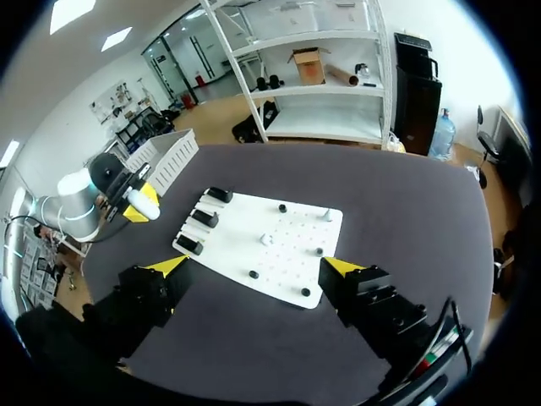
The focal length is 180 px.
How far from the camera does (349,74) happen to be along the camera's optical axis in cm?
90.9

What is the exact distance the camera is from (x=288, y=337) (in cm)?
18.4

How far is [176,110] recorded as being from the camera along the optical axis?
13.839 feet

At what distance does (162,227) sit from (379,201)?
0.468m

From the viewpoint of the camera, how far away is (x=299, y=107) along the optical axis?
178.0 centimetres

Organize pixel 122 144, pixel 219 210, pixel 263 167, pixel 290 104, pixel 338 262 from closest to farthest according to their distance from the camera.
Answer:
pixel 338 262 → pixel 219 210 → pixel 263 167 → pixel 290 104 → pixel 122 144

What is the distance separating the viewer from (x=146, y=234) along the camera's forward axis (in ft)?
1.293

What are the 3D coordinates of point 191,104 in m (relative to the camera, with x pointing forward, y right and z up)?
(4.023, -1.816, 2.456)

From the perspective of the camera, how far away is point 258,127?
162.7 centimetres

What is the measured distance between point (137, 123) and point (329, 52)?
144.73 inches

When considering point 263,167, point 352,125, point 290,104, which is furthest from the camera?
point 290,104

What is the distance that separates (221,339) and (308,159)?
0.384 meters

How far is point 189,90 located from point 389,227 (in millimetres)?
4991

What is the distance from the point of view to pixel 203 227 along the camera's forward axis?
34.2 centimetres

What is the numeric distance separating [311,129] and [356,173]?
1.318 metres

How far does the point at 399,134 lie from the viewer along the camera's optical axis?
114.2cm

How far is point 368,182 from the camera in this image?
0.960 ft

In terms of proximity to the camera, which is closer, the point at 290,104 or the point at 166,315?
the point at 166,315

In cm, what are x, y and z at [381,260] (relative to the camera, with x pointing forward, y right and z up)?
(20.5, 17.6, -9.1)

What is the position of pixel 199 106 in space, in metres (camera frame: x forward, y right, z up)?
(3.803, -1.478, 2.236)

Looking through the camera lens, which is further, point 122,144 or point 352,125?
point 122,144

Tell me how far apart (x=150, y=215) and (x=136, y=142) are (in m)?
4.061

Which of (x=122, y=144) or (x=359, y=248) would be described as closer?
(x=359, y=248)
